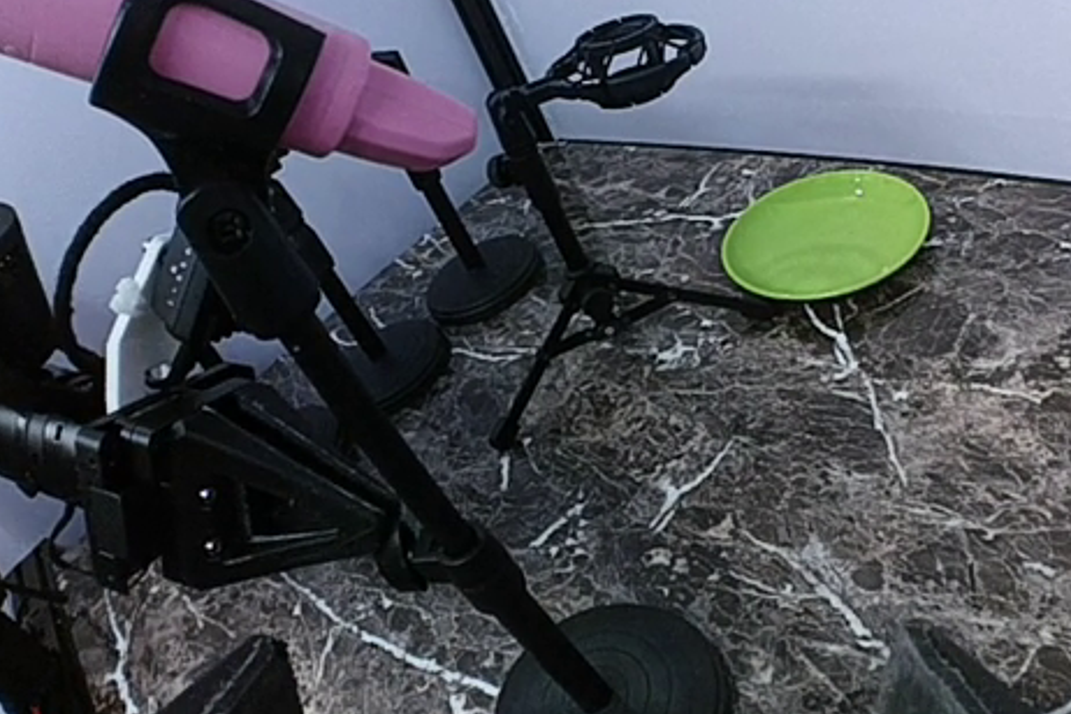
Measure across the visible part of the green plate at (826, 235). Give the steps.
Physical size ≈ 14.8 cm
Opposite edges: (725, 261), (927, 210)
Size in the image = √((927 − 725)² + (261 − 210)²) = 208 px
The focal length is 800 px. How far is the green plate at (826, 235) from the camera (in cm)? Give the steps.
Distance = focal length × physical size ÷ size in the image = 800 × 14.8 ÷ 208 = 56.9 cm
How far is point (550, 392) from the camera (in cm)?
54.4
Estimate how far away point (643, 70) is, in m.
0.475
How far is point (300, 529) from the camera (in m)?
0.271
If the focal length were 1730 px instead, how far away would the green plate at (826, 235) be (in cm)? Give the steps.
Distance = focal length × physical size ÷ size in the image = 1730 × 14.8 ÷ 208 = 123.1 cm
